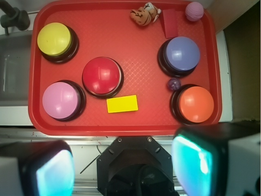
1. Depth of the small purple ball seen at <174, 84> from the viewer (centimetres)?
27.0
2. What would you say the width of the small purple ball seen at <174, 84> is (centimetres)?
2.7
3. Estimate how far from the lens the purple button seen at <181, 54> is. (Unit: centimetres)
26.3
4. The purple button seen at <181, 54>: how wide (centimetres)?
7.3
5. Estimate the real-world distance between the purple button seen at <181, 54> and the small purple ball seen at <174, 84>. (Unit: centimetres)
6.2
